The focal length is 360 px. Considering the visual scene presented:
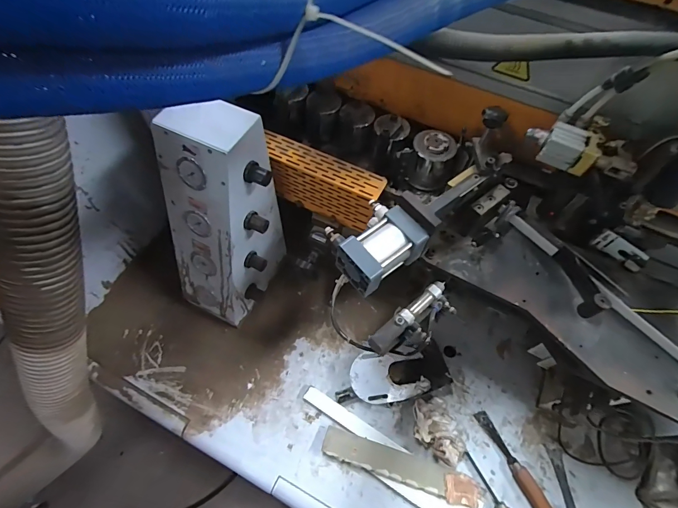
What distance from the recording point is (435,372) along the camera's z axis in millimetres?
804

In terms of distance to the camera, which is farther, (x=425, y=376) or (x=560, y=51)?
(x=425, y=376)

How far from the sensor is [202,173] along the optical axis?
1.893 feet

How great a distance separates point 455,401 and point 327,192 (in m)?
0.539

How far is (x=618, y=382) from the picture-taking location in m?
0.525

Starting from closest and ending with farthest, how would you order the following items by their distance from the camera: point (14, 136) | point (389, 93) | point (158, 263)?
point (14, 136), point (389, 93), point (158, 263)

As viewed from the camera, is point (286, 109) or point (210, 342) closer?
point (286, 109)

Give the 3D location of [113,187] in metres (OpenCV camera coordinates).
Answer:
(-0.484, -0.142, 0.775)

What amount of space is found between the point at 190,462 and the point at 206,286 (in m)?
0.780

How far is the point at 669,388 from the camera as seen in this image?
20.58 inches

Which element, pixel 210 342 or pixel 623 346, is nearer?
pixel 623 346

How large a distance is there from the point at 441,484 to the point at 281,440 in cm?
32.8

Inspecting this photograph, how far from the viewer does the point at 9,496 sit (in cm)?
110.1

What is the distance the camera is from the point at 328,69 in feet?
0.815

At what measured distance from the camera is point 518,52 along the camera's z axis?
1.272 feet

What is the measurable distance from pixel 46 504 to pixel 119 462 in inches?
8.97

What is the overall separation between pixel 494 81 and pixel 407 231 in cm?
27.7

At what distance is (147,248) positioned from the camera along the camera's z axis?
0.954 m

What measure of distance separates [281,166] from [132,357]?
1.801 feet

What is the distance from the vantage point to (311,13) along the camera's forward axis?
200mm

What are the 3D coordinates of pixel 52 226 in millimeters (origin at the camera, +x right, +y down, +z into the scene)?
(-368, -36, 465)

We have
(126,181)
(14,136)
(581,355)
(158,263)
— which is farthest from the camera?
(158,263)

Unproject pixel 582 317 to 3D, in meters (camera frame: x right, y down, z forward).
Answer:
(0.388, 0.101, 0.575)
